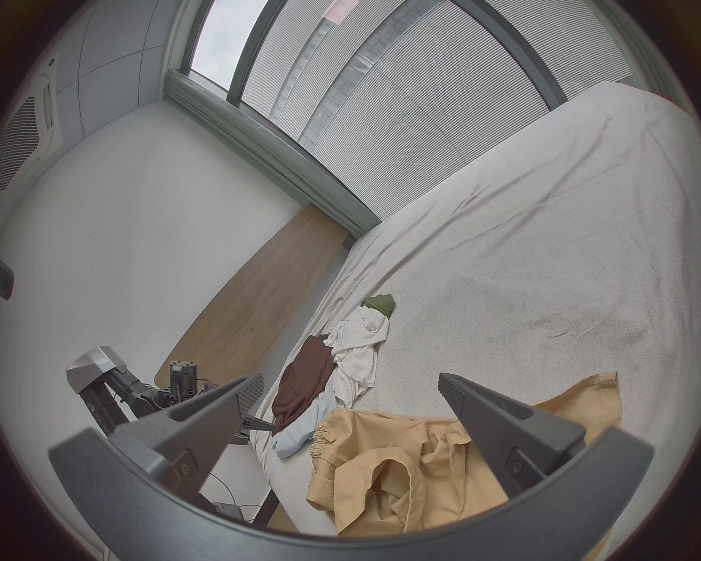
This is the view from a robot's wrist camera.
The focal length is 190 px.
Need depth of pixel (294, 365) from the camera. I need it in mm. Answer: ~612 mm
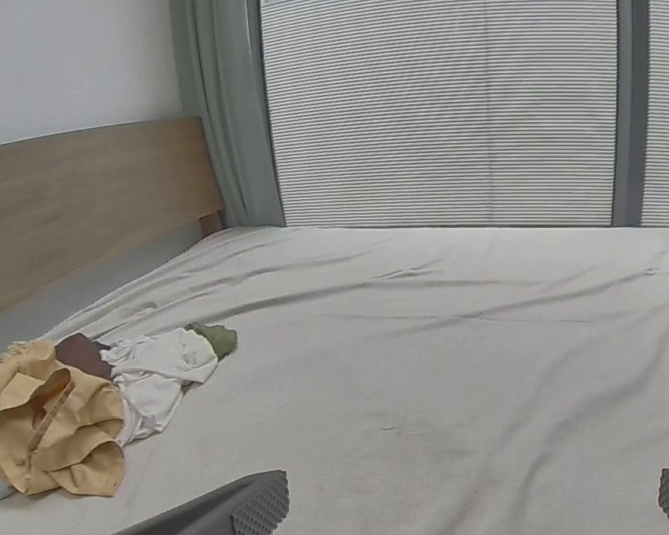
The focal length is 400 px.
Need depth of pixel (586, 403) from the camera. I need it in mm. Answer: ~455 mm
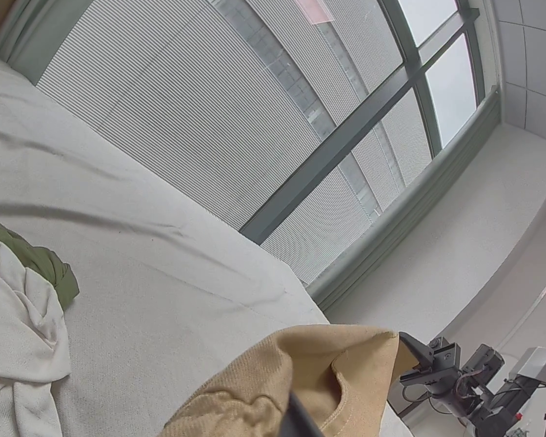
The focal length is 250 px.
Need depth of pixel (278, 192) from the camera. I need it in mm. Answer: ~1567 mm
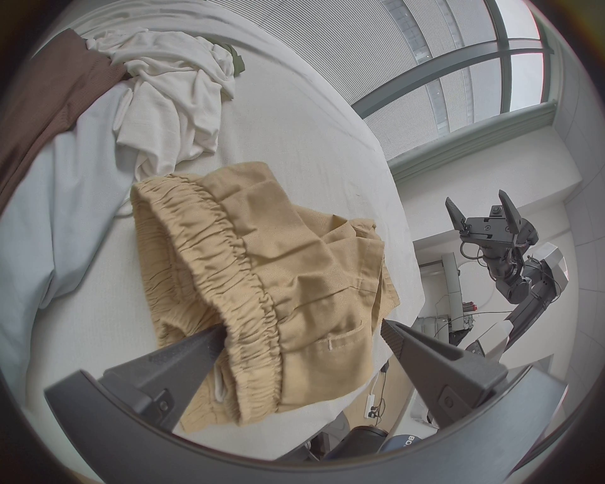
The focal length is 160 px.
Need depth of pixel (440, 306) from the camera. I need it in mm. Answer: ~1834 mm
